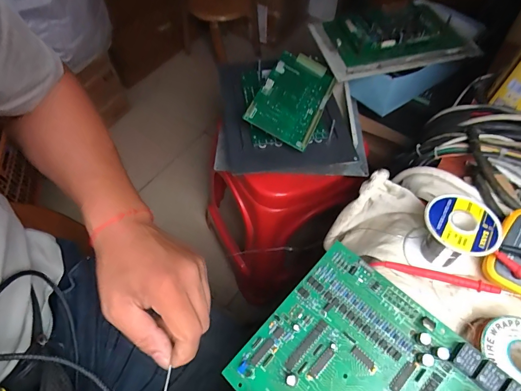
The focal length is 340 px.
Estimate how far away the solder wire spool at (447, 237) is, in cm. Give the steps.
Edges: (404, 239), (502, 239)
True size ≈ 9.6 cm
Apparent size = 502 - 404 = 98 px
Depth = focal length · true size / apparent size = 340 · 9.6 / 98 = 33.3 cm
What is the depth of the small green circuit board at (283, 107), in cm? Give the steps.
Edges: (315, 60), (273, 137)
True size ≈ 16.0 cm
Apparent size = √((315 - 273)² + (137 - 60)²) = 88 px
Depth = focal length · true size / apparent size = 340 · 16.0 / 88 = 61.8 cm
